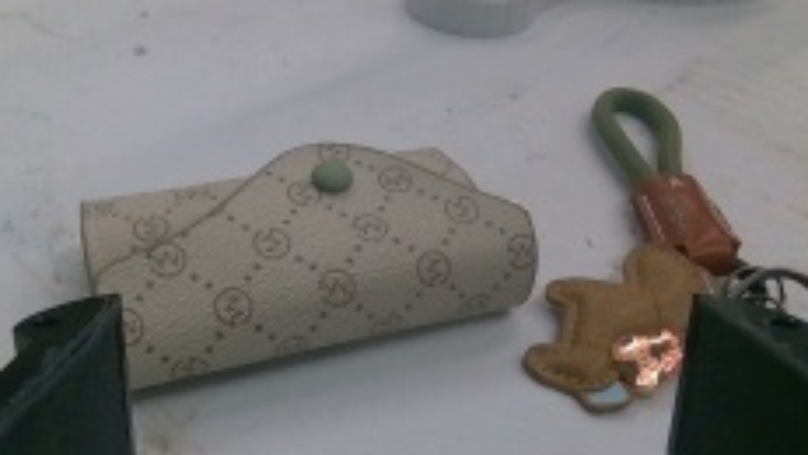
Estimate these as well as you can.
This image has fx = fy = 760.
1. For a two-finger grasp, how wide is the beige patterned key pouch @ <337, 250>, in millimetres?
Maybe 51 millimetres.
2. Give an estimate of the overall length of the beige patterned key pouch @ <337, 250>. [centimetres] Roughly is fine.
It's 10 centimetres long.
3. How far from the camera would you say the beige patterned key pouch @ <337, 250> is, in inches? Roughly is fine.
Around 7 inches.
